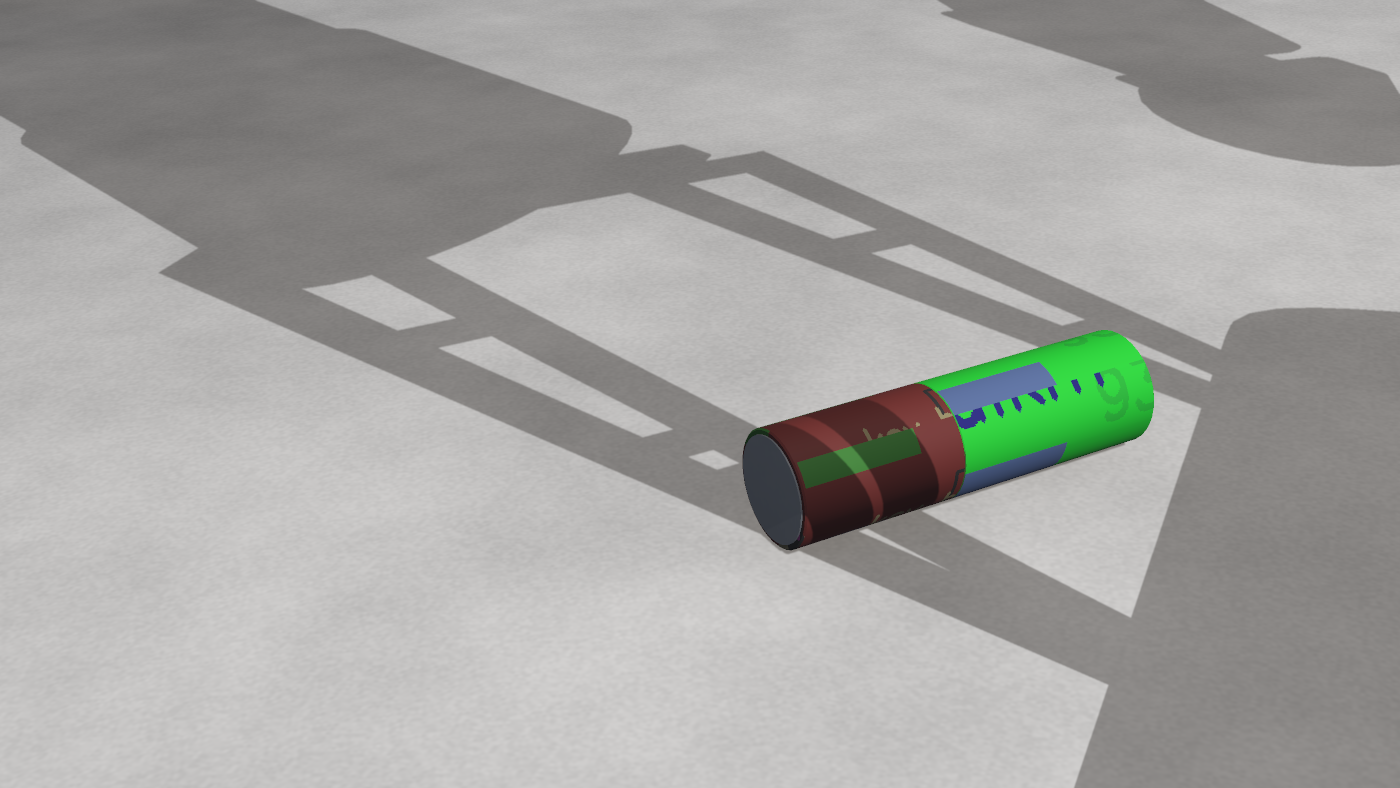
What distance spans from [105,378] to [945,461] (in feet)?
0.407

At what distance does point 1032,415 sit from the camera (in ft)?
0.621

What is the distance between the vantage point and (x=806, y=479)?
0.177 m

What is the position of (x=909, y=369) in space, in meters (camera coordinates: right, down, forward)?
(0.029, -0.003, 0.226)

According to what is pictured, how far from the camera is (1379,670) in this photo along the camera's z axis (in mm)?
160

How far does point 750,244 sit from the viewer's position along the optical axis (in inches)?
10.69

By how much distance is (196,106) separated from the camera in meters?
0.361

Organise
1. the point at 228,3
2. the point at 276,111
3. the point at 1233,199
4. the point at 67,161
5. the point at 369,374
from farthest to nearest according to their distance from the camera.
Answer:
the point at 228,3 > the point at 276,111 > the point at 67,161 > the point at 1233,199 > the point at 369,374

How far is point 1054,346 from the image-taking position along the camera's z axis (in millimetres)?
198

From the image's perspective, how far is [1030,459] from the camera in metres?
0.191

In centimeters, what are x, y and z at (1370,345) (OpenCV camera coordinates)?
(9.4, -0.7, 22.7)

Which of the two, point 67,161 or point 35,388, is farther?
point 67,161

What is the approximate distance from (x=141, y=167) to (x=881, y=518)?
20.0 cm

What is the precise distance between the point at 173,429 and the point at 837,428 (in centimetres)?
9.4

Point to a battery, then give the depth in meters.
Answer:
(944, 437), 0.184 meters

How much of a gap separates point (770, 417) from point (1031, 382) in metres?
0.038

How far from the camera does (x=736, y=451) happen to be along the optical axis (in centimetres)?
20.6

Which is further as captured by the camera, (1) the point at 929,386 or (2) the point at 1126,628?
(1) the point at 929,386
